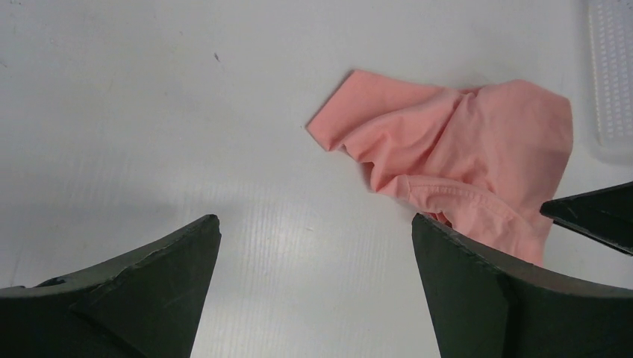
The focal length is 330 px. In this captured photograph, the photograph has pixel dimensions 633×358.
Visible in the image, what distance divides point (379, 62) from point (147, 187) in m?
0.25

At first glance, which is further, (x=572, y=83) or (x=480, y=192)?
(x=572, y=83)

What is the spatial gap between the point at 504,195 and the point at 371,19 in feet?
0.75

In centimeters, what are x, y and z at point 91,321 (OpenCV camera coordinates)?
(-4.6, 2.8, 6.5)

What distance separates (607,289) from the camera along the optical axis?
0.213ft

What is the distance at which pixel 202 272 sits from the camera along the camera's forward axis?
0.413 ft

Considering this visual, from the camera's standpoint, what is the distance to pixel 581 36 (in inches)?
22.34

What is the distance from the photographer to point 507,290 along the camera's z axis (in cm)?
7.4

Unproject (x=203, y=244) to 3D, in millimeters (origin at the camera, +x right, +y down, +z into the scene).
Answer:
(-45, 24, 127)

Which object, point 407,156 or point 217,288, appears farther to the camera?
point 407,156

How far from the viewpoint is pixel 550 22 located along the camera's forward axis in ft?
1.71

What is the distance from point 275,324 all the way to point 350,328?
0.248 ft

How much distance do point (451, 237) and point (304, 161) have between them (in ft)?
0.62

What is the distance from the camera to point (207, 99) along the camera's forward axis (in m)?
0.25

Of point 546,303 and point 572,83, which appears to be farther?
point 572,83

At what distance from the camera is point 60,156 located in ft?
0.67

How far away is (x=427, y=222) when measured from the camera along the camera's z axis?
130mm
